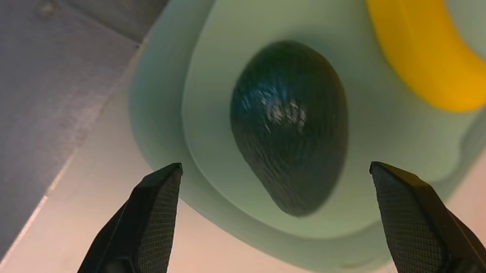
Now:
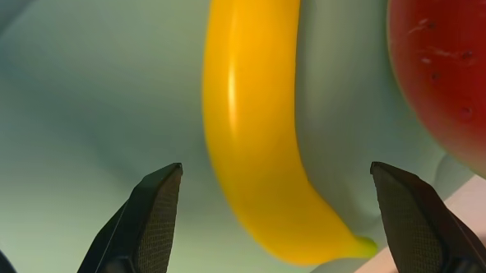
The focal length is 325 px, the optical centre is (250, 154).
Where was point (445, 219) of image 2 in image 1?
on the gripper
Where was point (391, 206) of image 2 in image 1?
on the gripper
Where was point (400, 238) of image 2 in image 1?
on the gripper
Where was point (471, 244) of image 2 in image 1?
on the gripper
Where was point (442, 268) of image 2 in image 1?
on the gripper
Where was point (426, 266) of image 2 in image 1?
on the gripper
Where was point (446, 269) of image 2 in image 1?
on the gripper
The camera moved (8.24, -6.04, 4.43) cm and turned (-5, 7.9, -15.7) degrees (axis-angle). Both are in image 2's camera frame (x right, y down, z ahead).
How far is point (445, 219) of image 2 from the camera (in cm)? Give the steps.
Match in image 1: it moves with the camera, so can't triangulate
Estimated depth ≈ 8.8 cm
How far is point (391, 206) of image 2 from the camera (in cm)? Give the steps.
Match in image 1: it moves with the camera, so can't triangulate
Estimated depth ≈ 11.1 cm
